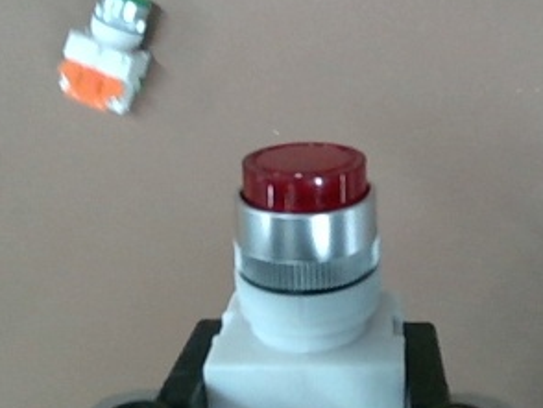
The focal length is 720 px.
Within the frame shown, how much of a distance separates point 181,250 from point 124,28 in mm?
136

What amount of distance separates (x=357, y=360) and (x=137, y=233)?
1.067 ft

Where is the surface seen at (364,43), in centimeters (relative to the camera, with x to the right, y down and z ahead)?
(5.2, -8.9, 38.7)

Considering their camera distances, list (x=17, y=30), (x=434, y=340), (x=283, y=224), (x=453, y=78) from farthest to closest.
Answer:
1. (x=17, y=30)
2. (x=453, y=78)
3. (x=434, y=340)
4. (x=283, y=224)

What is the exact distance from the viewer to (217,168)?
16.72 inches

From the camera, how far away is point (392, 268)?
42.5 centimetres

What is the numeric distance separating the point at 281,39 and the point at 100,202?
0.147 metres

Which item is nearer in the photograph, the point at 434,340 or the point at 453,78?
the point at 434,340

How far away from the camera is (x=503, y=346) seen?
42.7 cm

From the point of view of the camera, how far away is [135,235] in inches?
17.59

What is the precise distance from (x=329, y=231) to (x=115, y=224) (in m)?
0.333

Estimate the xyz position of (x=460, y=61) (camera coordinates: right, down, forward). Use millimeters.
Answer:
(104, -78, 381)

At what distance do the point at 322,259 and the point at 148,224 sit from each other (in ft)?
1.058

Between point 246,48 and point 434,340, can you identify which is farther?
point 246,48

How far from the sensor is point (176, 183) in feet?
1.418

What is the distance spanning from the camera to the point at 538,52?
0.371m

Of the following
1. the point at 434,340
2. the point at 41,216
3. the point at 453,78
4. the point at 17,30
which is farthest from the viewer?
the point at 41,216

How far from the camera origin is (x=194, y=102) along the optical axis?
41.5 centimetres

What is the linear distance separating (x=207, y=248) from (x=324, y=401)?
308 millimetres

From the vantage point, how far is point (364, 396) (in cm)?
13.5

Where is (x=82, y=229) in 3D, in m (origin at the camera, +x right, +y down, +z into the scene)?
(-0.112, 0.014, 0.452)

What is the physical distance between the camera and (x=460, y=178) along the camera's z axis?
40.1 cm

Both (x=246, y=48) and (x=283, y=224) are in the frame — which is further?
(x=246, y=48)
